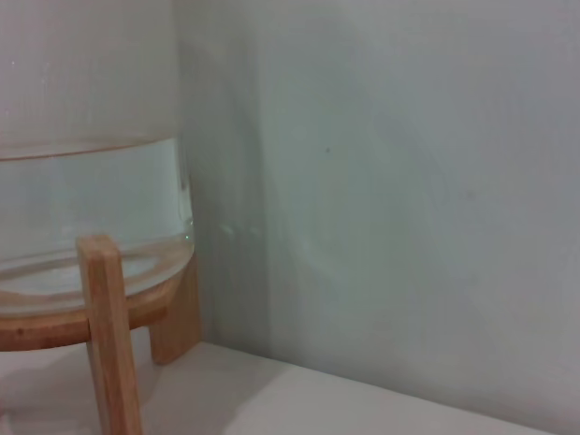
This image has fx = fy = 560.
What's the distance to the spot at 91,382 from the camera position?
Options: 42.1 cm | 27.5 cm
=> 42.1 cm
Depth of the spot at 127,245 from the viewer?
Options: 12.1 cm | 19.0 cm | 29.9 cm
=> 29.9 cm
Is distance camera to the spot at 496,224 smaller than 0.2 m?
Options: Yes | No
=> No
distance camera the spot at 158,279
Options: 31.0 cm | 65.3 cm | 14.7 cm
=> 31.0 cm
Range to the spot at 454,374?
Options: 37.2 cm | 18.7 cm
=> 37.2 cm
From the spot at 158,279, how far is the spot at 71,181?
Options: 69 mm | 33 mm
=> 69 mm
